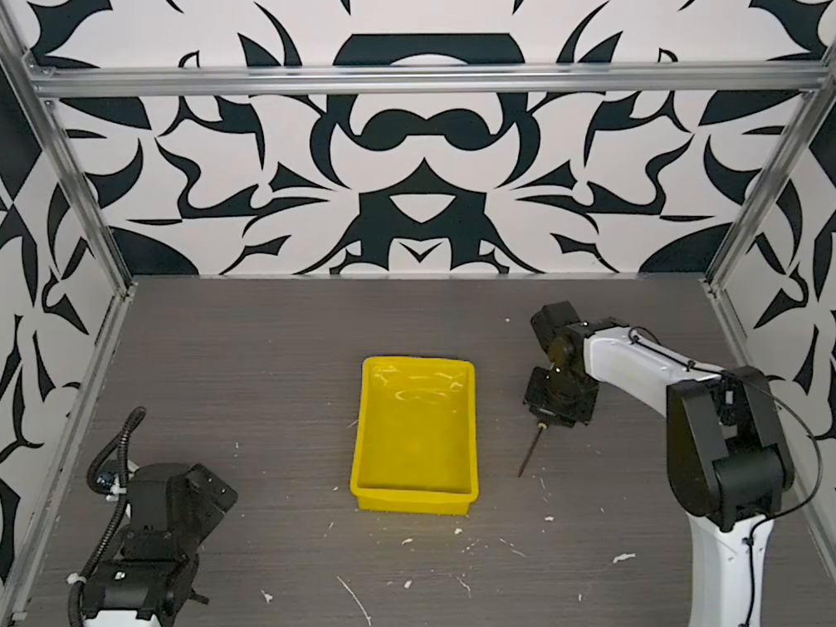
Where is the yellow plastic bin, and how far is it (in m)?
(413, 452), 0.992 m
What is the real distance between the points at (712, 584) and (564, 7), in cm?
76.9
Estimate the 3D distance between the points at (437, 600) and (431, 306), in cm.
56.7
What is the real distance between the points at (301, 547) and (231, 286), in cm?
58.1
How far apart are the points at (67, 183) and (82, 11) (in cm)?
29.6
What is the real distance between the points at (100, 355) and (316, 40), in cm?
69.7
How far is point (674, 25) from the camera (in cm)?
91.2
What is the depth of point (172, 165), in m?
1.090
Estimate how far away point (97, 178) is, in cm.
111.2
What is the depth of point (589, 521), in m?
0.924
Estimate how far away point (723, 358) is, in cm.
113.8
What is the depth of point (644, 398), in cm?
67.5
